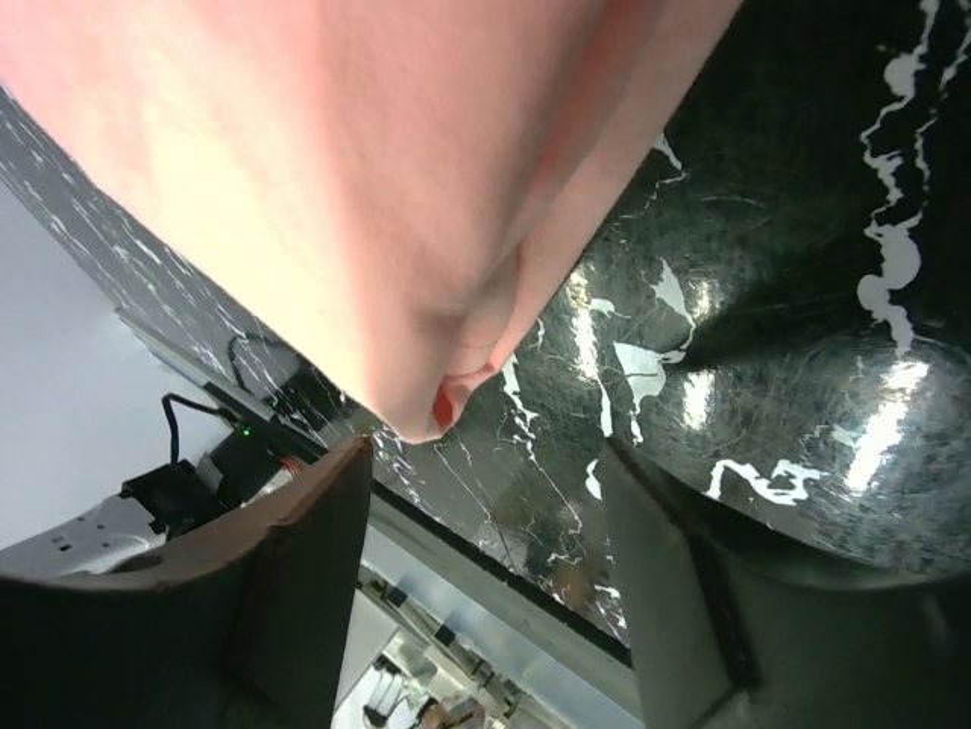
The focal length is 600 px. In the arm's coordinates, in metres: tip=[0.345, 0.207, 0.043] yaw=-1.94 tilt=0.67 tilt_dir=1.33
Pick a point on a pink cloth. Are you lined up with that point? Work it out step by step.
Pink cloth: at (392, 173)
Going straight down, the gripper lands at: (562, 359)
Offset right in the image ≈ -0.008 m
Offset up in the image ≈ 0.082 m
Image right, in the arm's axes = (cos(yaw), sin(yaw)) = (cos(-1.94), sin(-1.94)) = (-0.361, -0.933)
Image up, in the arm's axes = (-sin(yaw), cos(yaw)) = (0.933, -0.361)
Move = offset right · image right + offset up · image up = -0.008 · (-0.361, -0.933) + 0.082 · (0.933, -0.361) = (0.079, -0.022) m
Goal = tip + move = (0.345, 0.207) + (0.079, -0.022) = (0.424, 0.185) m
Length of the move = √(0.079² + (-0.022)²) = 0.082 m
Lined up (within 0.02 m)? 0.082 ≥ 0.02, so no
